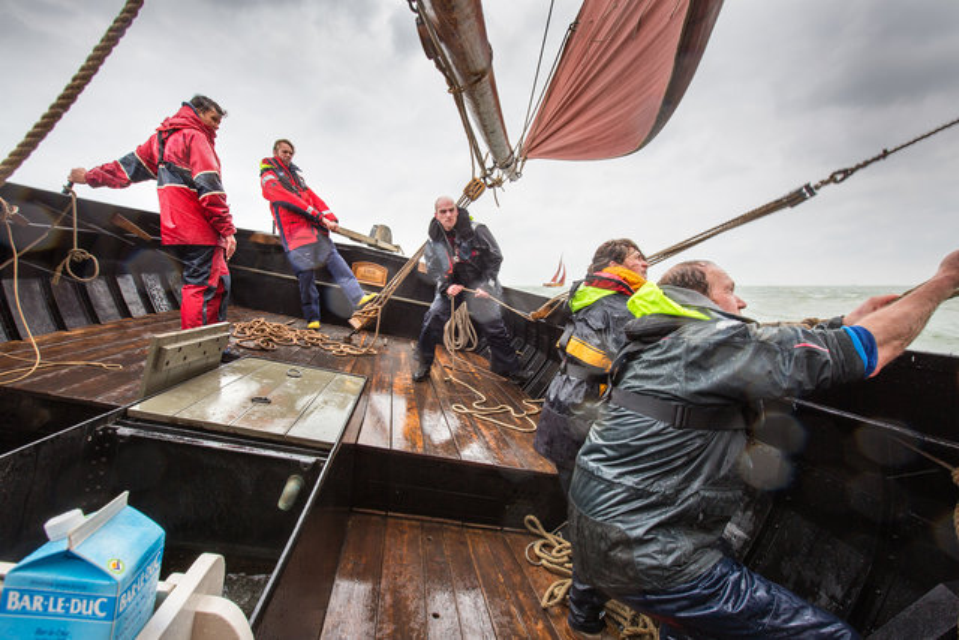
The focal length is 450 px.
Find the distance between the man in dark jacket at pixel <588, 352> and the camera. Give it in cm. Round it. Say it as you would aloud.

One hundred ninety-nine centimetres

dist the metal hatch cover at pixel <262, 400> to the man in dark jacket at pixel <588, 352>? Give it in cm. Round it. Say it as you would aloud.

One hundred thirty-six centimetres

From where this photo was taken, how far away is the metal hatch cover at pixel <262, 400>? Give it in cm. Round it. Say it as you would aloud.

One hundred seventy-eight centimetres

